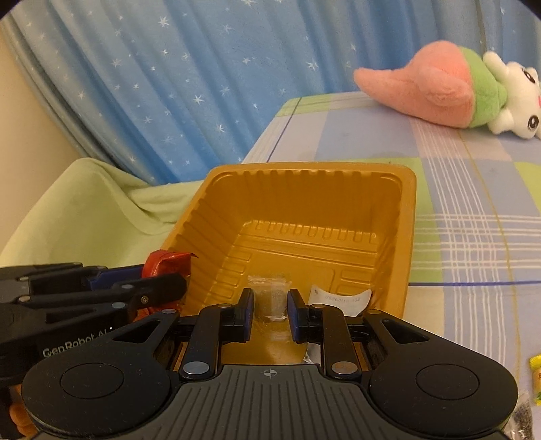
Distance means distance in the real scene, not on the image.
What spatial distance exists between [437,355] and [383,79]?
1.320 feet

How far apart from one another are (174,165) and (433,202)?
0.921 m

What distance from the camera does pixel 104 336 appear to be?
63 mm

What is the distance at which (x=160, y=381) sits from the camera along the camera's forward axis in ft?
0.160

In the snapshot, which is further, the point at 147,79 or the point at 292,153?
the point at 147,79

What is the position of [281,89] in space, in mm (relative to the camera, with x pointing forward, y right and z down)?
(569, 30, -368)

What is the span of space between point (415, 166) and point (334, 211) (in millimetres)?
138

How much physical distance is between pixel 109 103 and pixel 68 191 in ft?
1.264

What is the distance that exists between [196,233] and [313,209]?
4.78 inches

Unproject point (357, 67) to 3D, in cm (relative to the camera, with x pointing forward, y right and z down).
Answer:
(45.8, 19.9, -37.9)

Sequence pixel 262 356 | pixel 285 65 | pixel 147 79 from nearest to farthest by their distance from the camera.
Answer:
pixel 262 356 < pixel 285 65 < pixel 147 79

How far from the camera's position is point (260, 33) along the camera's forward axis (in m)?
0.447

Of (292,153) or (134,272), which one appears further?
(292,153)

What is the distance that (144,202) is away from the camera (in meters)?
0.943

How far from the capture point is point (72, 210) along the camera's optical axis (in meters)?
0.757

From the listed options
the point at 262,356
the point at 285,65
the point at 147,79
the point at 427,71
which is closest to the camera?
the point at 262,356

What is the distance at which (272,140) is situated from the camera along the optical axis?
1.380ft

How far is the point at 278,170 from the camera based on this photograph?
23.9 cm

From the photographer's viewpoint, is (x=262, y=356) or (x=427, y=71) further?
(x=427, y=71)

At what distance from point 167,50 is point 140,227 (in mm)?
728

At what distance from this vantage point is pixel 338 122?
392 mm

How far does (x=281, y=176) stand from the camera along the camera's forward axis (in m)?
0.241

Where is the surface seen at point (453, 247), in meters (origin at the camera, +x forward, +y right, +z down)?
(0.193, 0.173, 0.013)
